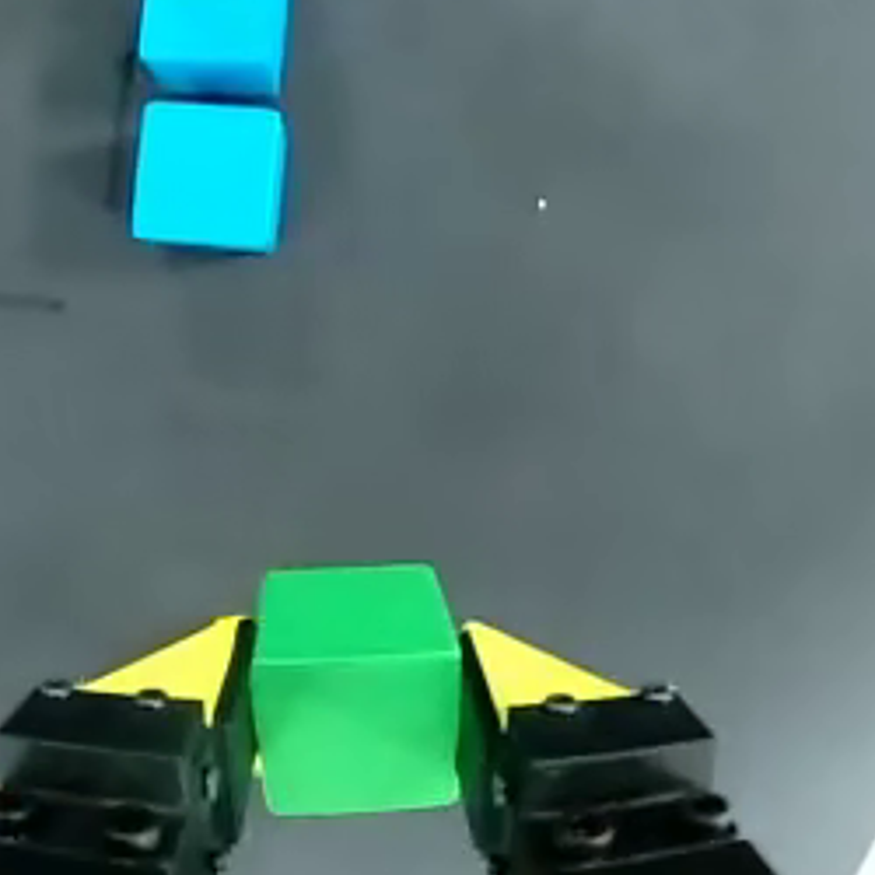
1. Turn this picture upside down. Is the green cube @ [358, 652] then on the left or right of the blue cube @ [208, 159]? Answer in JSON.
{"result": "left"}
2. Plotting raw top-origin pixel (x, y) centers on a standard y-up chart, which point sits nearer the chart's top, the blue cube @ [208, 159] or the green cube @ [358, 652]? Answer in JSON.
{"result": "the green cube"}
